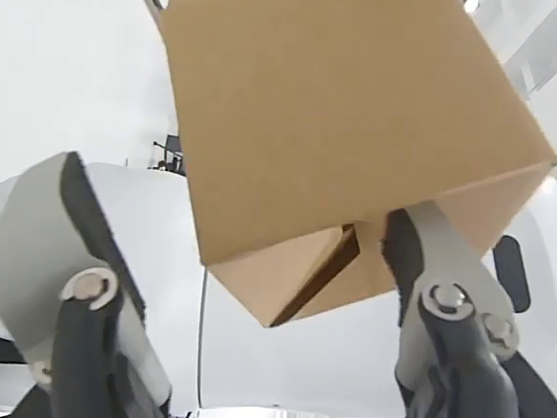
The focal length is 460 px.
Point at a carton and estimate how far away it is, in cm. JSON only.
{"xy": [330, 84], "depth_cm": 11.8}
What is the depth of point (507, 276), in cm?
39.4
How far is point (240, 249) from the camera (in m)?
0.103
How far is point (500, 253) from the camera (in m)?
0.405
